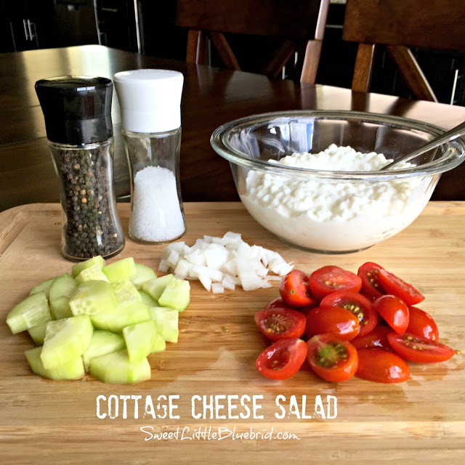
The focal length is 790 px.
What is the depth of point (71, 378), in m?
0.498
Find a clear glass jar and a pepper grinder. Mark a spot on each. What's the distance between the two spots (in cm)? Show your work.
Clear glass jar: pixel (88, 200), depth: about 59.6 cm
Pepper grinder: pixel (82, 162), depth: about 58.6 cm
Gap in the image plane: about 2.8 cm
Depth gap = 59.6 - 58.6 = 1.0 cm
Straight-line distance = sqrt(gap in the image plane^2 + depth gap^2) = sqrt(2.8^2 + 1.0^2) = 3.0 cm
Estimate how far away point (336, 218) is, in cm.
58.5
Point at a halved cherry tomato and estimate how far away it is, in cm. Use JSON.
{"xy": [419, 349], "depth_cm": 50.5}
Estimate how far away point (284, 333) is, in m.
0.514
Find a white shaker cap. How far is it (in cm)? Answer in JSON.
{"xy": [150, 99], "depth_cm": 58.8}
